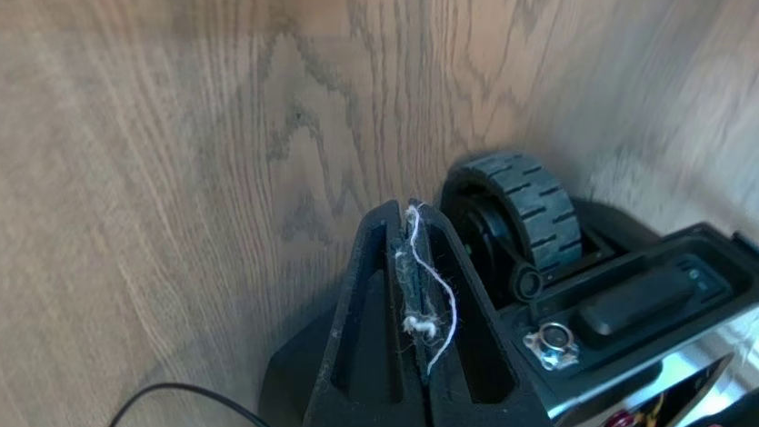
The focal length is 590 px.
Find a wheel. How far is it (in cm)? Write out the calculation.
Position in the image: (507, 206)
Endpoints: (478, 158), (547, 275)
Size in pixels = √((547 − 478)² + (275 − 158)²) = 136 px
True size ≈ 11.7 cm
Depth = focal length × true size / size in pixels = 590 × 11.7 / 136 = 50.8 cm
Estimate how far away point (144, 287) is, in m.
0.483
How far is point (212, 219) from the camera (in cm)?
46.4
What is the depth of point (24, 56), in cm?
31.6
